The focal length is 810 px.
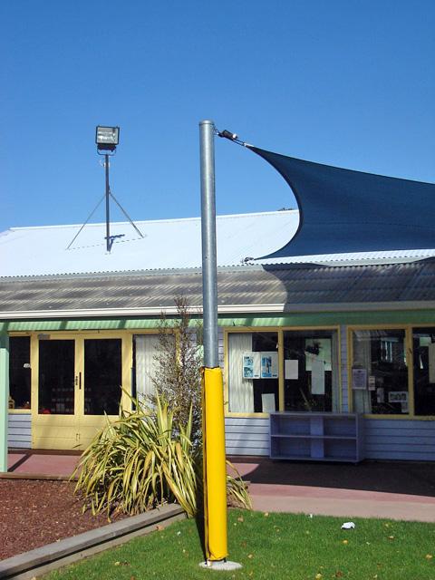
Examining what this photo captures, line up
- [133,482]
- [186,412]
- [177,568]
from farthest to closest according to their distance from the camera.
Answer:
1. [186,412]
2. [133,482]
3. [177,568]

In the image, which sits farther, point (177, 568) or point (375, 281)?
point (375, 281)

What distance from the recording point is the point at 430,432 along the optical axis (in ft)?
40.9

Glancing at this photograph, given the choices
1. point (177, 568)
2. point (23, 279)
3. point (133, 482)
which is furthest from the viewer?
point (23, 279)

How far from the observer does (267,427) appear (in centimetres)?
1347

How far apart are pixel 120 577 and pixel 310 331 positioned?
7657 mm

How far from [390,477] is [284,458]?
2242mm

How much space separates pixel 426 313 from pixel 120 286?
19.8 feet

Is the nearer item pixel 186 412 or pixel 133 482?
pixel 133 482

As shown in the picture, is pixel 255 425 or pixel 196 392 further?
pixel 255 425

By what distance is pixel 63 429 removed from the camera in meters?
14.6

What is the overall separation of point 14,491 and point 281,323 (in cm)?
436

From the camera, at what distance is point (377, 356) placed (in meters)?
13.0

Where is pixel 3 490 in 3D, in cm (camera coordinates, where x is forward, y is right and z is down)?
(974, -259, 242)

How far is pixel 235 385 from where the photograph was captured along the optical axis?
13789mm

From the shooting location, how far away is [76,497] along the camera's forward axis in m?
8.98

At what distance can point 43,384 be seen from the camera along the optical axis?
14.9m

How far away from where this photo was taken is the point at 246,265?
1445 centimetres

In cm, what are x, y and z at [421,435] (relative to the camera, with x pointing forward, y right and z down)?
(1251, 317, 226)

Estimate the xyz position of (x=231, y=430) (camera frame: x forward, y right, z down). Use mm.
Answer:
(13672, 238, 2373)

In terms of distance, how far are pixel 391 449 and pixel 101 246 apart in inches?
330

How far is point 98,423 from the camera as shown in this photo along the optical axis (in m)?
14.4

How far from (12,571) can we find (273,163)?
4.73 metres
